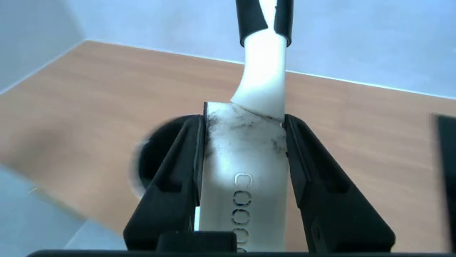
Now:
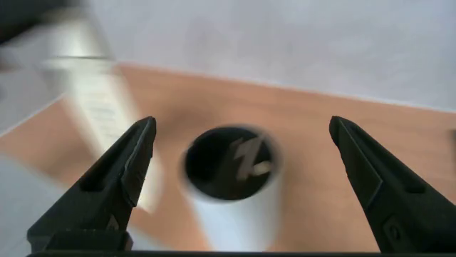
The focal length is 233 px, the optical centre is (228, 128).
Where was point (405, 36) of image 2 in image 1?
[407, 12]
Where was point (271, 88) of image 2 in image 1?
hidden
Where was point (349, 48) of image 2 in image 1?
[344, 25]
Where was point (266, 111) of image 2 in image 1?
hidden
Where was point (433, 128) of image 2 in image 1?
[427, 116]
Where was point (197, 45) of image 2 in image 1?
[179, 17]
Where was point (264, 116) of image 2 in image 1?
hidden
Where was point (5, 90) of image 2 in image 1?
out of view
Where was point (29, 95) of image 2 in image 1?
out of view
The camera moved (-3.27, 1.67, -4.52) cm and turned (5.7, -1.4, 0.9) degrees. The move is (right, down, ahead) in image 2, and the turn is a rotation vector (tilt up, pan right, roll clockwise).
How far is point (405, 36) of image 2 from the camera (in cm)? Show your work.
In image 1: (407, 12)
Lens distortion: small
Corrected for the turn = (407, 12) rotated by (-5.7, 1.4, -0.9) degrees = (406, 35)
Parallax in x = 406 − 405 = 1 px, too small to triangulate
Estimated depth ≈ 51.6 cm
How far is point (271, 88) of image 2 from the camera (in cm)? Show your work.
In image 1: hidden, so can't triangulate
Estimated depth ≈ 76.7 cm
